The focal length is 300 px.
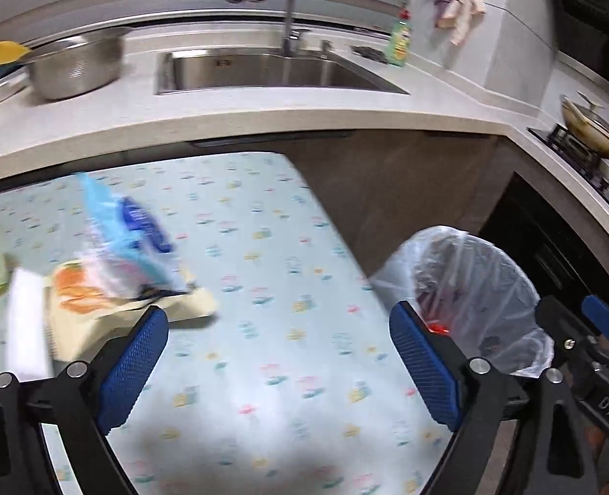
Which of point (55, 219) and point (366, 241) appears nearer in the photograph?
point (55, 219)

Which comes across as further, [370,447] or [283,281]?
[283,281]

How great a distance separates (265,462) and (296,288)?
165 millimetres

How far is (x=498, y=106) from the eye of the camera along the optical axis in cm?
82.3

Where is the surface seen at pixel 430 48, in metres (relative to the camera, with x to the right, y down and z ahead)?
(0.507, -0.742, 0.890)

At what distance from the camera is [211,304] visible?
0.226 meters

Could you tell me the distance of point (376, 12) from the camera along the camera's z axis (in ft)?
2.930

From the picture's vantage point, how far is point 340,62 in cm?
80.3

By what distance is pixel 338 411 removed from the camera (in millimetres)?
212

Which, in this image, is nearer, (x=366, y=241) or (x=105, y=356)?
(x=105, y=356)

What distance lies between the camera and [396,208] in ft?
2.578

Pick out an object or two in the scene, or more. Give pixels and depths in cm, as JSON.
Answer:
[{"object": "sink", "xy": [276, 71], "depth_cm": 80.6}, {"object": "white strip", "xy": [27, 324], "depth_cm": 14.8}, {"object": "low counter", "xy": [276, 343], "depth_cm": 24.6}]

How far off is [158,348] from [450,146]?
79.3 centimetres

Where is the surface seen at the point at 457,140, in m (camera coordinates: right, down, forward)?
(0.413, -0.271, 0.682)

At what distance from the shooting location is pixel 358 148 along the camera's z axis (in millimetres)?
567

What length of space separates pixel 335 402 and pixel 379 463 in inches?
2.59

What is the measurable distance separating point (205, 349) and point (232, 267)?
9.2 cm

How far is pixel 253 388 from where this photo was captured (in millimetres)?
215
